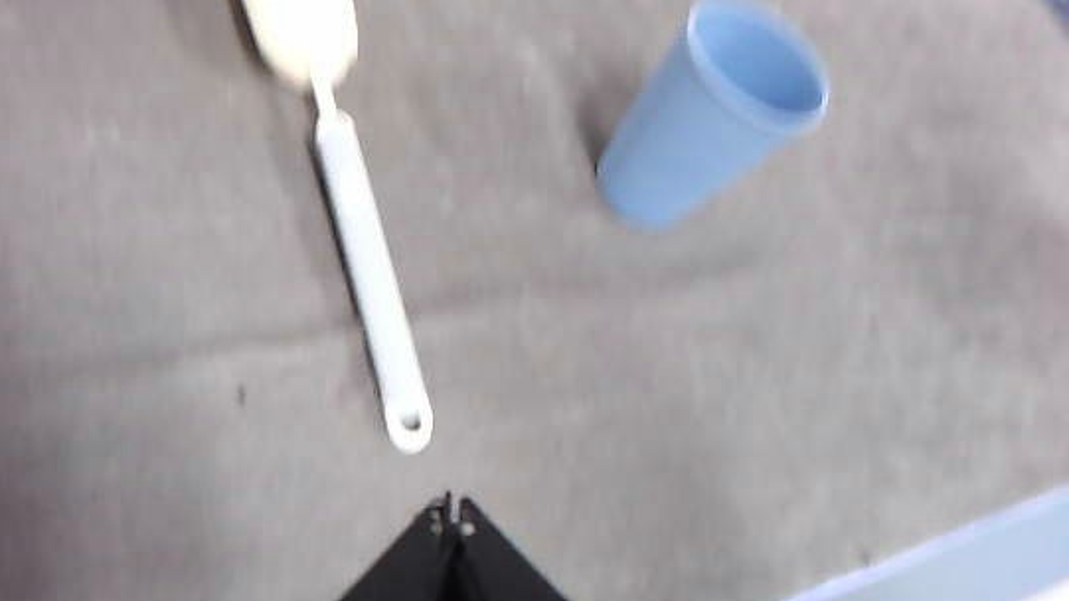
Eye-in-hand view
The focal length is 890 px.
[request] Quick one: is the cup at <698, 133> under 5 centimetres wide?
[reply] No
